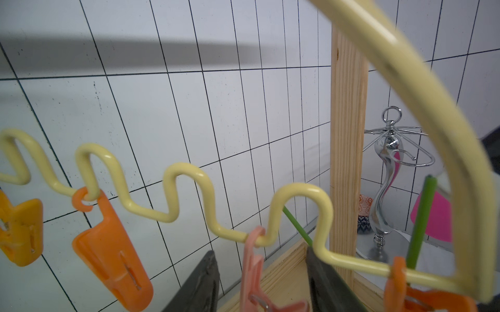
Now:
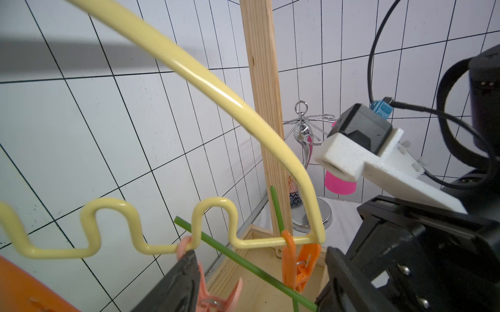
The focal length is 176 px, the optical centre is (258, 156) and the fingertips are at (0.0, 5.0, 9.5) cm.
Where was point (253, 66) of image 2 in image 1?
[336, 60]
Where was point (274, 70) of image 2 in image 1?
[363, 65]
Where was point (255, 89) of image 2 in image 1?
[334, 88]
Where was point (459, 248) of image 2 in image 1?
out of view
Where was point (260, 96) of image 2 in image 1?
[340, 97]
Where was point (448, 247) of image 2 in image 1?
out of view
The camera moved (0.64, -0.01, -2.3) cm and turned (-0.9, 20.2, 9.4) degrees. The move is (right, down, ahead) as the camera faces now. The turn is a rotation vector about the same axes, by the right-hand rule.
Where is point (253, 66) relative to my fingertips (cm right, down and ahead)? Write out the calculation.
In image 1: (336, 60)
Lens distortion: small
Without the rotation = (336, 60) rotated by (0.9, -20.2, -9.4) degrees = (255, 57)
Disparity in y = 57 - 66 = -9 px, too small to triangulate
Depth ~ 28.6 cm
Right of the camera ~ -0.8 cm
Down from the camera ~ -13.8 cm
From the fingertips = (right, down, depth) - fingertips = (-0.8, -13.8, 28.6) - (0.0, 5.0, 9.5) = (-0.8, -18.8, 19.1) cm
If I closed now, would that point be between the fingertips? no
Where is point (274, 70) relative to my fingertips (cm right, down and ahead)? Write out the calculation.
In image 1: (363, 65)
Lens distortion: small
Without the rotation = (363, 65) rotated by (0.9, -20.2, -9.4) degrees = (278, 63)
Disparity in y = 63 - 70 = -7 px, too small to triangulate
Depth ~ 27.6 cm
Right of the camera ~ 2.5 cm
Down from the camera ~ -12.8 cm
From the fingertips = (right, down, depth) - fingertips = (2.5, -12.8, 27.6) - (0.0, 5.0, 9.5) = (2.5, -17.8, 18.1) cm
If I closed now, would that point be between the fingertips? no
